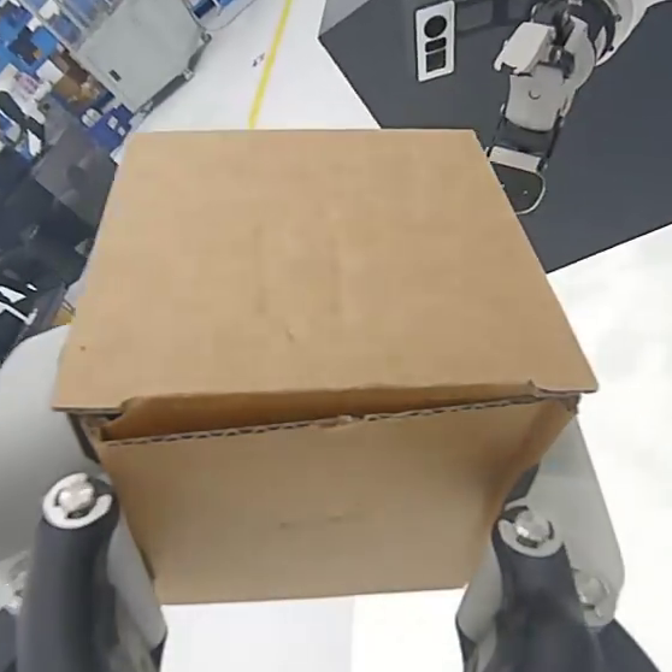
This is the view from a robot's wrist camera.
1. Do you know how wide the box @ (312, 398) is? Reply in plain English.
It measures about 8.2 centimeters.
2. the depth at the box @ (312, 398)? Reply in plain English.
Approximately 8.5 centimeters.
